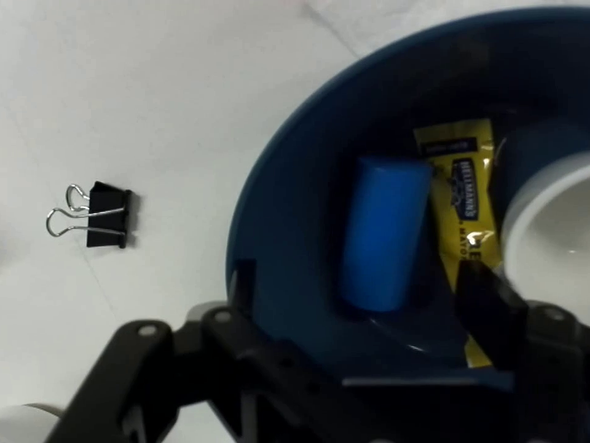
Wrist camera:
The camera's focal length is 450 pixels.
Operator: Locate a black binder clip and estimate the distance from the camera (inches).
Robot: (107,215), 9.1 inches
